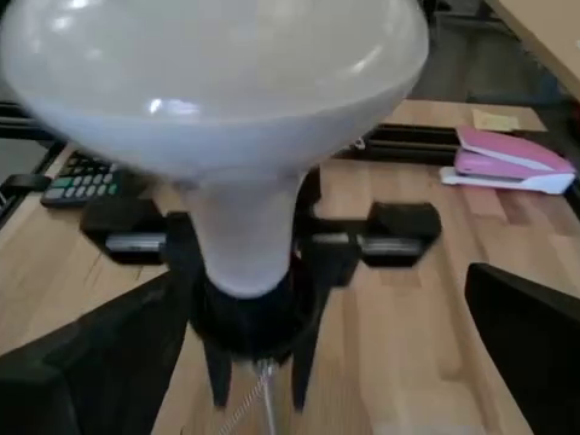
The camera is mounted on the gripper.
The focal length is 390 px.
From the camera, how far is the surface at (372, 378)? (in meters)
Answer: 0.35 m.
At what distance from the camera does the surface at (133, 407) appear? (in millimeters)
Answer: 76 mm.
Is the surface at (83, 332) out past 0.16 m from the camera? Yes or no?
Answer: No.
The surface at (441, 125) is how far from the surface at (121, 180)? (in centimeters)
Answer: 48 cm.
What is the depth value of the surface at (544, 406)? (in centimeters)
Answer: 8 cm.
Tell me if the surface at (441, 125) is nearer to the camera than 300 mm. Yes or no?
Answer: No.
